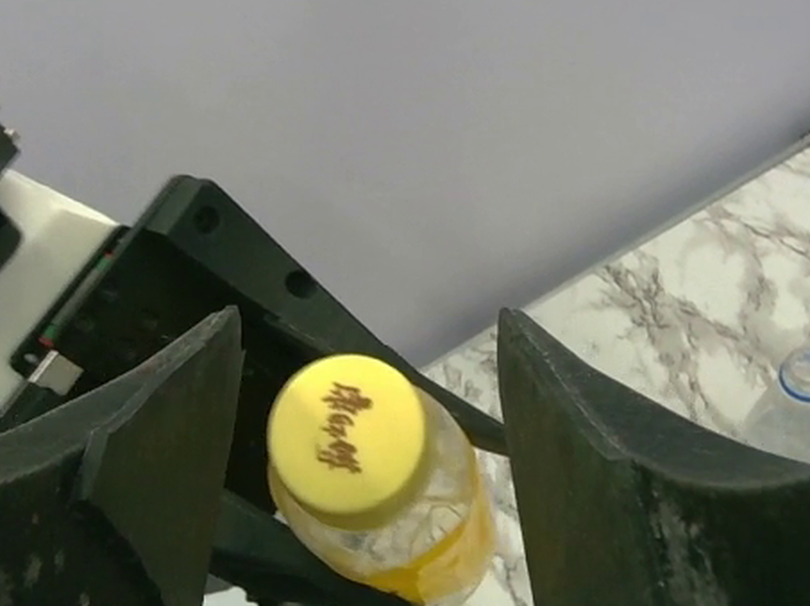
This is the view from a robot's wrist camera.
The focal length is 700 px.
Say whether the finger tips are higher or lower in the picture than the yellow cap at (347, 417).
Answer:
In the picture, the finger tips appear higher than the yellow cap at (347, 417).
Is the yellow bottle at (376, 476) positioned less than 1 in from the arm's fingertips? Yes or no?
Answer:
No
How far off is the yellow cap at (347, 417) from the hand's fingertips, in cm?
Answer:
About 2.7 cm from the yellow cap at (347, 417).
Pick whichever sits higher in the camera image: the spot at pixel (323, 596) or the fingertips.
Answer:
The fingertips are higher in the camera image.
